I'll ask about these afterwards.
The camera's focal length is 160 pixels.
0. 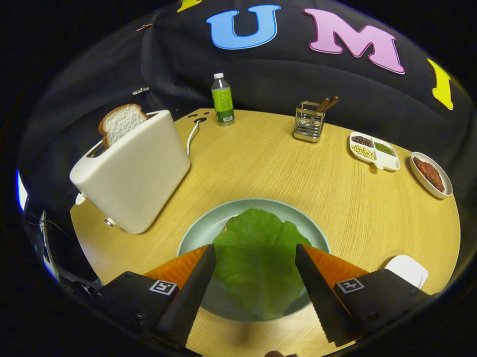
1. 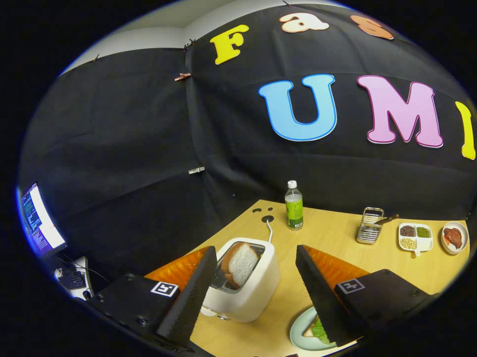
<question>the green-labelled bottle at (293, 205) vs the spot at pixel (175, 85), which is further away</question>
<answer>the spot at pixel (175, 85)</answer>
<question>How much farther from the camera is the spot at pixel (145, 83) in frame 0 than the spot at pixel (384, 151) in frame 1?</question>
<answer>26.4cm</answer>
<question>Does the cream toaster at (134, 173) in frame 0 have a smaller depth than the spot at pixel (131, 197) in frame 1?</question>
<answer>yes</answer>
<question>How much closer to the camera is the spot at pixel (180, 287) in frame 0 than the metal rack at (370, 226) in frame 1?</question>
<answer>28.6cm</answer>
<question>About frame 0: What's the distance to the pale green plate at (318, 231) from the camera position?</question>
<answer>18.9cm</answer>
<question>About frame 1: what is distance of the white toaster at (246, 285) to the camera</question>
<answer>21.4cm</answer>
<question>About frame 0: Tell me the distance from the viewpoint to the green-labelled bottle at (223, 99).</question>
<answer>45.7cm</answer>
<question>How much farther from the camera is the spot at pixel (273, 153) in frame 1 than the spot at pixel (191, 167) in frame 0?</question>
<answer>34.9cm</answer>
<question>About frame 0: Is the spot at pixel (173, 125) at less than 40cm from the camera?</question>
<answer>yes</answer>
